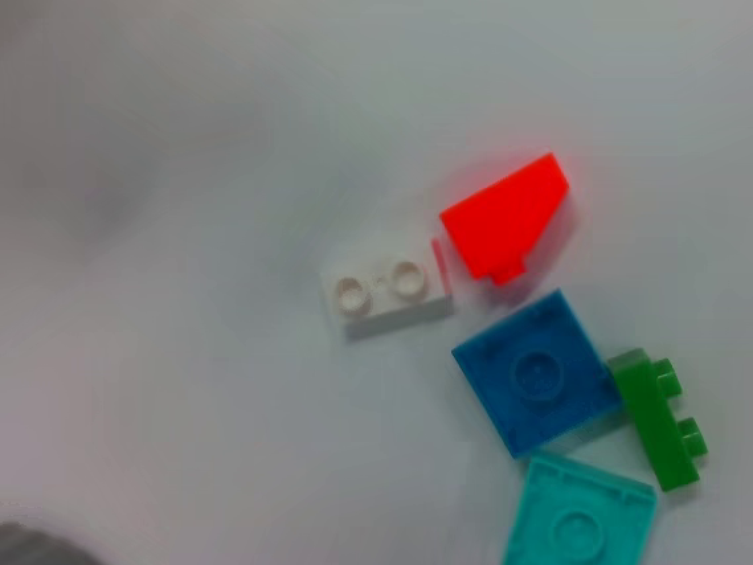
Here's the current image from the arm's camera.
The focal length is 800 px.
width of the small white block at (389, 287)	3.2 cm
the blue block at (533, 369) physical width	3.0 cm
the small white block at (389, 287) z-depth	20.5 cm
